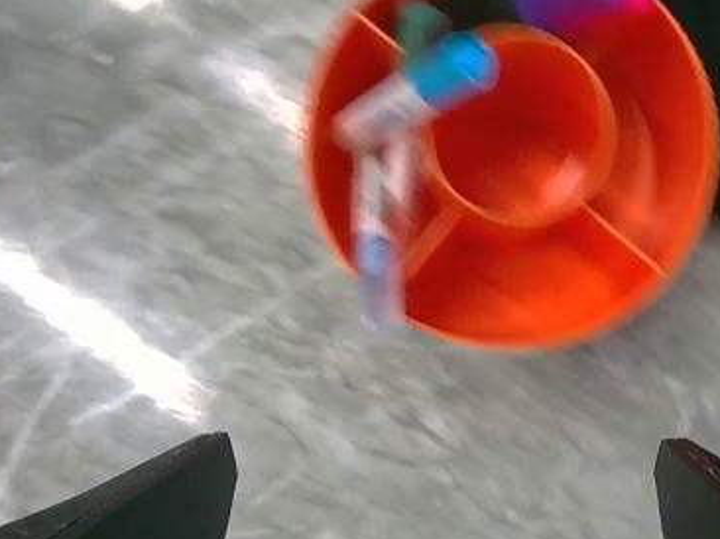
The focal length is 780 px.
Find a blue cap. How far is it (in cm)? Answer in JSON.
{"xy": [459, 67], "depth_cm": 21.1}
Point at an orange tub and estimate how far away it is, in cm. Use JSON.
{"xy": [630, 154], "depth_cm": 34.8}
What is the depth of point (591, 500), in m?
0.381
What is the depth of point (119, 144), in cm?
36.6
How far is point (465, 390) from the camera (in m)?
0.377
